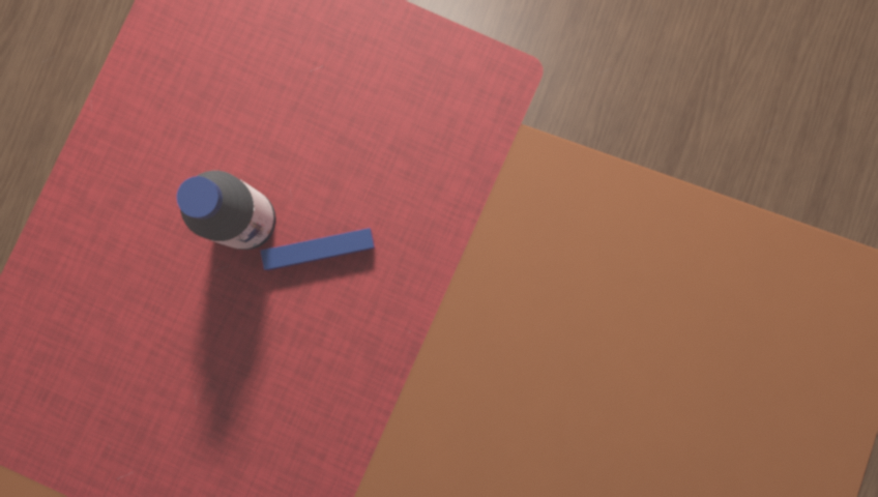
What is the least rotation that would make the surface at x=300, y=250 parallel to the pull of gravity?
90 deg
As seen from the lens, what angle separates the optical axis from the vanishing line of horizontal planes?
86 deg
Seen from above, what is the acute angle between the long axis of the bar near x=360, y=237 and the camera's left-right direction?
12 deg
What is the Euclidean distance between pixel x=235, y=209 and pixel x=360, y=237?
5.3 inches
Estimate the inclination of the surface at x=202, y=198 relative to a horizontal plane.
0 deg
